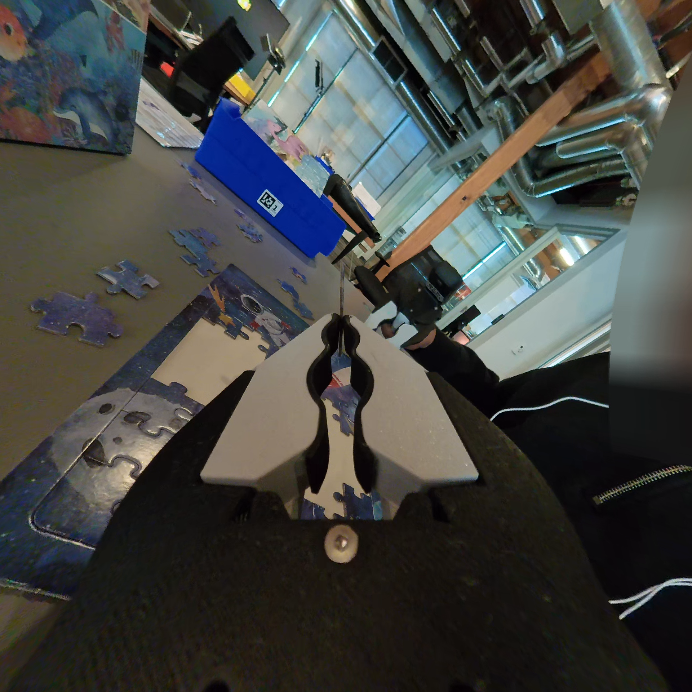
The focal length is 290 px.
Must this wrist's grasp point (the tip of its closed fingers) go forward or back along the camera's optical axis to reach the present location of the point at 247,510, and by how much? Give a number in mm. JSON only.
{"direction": "back", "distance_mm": 93}

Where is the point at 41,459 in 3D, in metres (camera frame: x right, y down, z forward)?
(-0.117, 0.044, 0.111)

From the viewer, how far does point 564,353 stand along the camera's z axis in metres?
2.816

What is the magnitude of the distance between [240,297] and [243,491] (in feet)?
0.875

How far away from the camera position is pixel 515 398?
16.86 inches

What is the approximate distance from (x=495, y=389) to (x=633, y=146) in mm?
2775

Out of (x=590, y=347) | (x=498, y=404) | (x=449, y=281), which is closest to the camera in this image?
(x=449, y=281)

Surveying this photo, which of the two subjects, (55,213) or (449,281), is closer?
(55,213)

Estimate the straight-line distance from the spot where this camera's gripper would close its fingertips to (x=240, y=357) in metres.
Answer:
0.124

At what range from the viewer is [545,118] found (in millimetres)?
2417

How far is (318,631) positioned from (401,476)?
32 millimetres

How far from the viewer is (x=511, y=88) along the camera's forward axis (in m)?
3.097

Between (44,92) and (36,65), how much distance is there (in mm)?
16

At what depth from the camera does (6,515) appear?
96mm

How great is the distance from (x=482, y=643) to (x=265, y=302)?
325 mm

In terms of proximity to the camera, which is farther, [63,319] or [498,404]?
[498,404]

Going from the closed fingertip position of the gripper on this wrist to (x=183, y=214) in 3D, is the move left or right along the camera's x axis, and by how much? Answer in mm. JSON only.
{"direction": "left", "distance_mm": 185}

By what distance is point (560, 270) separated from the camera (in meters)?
4.086

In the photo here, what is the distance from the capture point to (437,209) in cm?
277.9

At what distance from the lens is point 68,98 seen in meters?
0.235

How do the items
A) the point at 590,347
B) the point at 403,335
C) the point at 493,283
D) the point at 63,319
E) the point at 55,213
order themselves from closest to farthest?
the point at 63,319
the point at 55,213
the point at 403,335
the point at 590,347
the point at 493,283

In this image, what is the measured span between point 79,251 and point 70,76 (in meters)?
0.161

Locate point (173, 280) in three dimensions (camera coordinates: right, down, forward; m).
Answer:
(-0.143, -0.054, 0.241)

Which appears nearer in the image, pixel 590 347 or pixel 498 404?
pixel 498 404

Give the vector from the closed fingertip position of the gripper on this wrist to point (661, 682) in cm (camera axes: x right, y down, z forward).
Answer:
(4.4, 6.1, -11.3)

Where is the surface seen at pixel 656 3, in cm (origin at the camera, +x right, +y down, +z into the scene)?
(212.1, -234.5, 198.6)

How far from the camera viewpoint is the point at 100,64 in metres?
0.248
